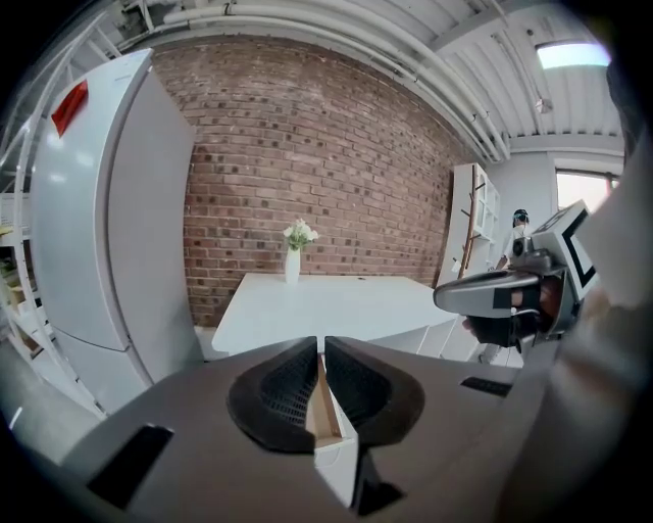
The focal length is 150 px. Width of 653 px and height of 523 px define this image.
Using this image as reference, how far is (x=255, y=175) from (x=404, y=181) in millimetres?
1070

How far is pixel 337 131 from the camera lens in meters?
0.811

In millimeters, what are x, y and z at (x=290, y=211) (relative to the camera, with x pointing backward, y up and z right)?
(-848, 282, -193)

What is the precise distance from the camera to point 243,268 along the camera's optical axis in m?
0.833

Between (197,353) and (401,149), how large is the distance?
2.063m

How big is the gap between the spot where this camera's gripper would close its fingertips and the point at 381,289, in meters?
0.830

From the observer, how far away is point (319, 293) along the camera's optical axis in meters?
0.711

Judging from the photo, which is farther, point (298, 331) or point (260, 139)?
point (260, 139)

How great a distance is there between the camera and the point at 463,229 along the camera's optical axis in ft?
3.723

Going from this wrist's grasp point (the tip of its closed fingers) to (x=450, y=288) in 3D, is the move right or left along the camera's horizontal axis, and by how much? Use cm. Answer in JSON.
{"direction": "right", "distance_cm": 12.4}

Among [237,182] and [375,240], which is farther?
[375,240]

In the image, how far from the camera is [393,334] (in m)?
0.468

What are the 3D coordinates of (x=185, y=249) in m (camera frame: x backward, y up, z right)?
(-0.695, 0.064, -0.782)

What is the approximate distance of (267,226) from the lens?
827 mm

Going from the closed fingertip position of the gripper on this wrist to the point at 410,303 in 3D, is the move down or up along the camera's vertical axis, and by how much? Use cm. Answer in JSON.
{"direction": "down", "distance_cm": 16.3}

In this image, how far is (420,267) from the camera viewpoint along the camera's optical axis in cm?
133.1

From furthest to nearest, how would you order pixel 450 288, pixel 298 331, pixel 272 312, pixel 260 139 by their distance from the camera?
pixel 260 139 → pixel 272 312 → pixel 298 331 → pixel 450 288

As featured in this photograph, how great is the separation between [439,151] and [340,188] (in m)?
1.239

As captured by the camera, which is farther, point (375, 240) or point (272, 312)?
point (375, 240)

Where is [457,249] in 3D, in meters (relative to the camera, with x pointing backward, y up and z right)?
(-1.193, 0.108, 1.267)

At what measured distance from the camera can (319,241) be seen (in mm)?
948

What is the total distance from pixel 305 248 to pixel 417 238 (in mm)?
994

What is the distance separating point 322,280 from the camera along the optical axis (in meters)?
0.906

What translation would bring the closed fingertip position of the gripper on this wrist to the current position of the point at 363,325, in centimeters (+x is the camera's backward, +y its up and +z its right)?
(-38.5, -16.6, 12.8)

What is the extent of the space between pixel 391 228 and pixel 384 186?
1.036ft

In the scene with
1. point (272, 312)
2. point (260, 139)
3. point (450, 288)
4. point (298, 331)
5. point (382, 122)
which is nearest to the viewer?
point (450, 288)

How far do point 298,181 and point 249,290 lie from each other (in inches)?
25.32
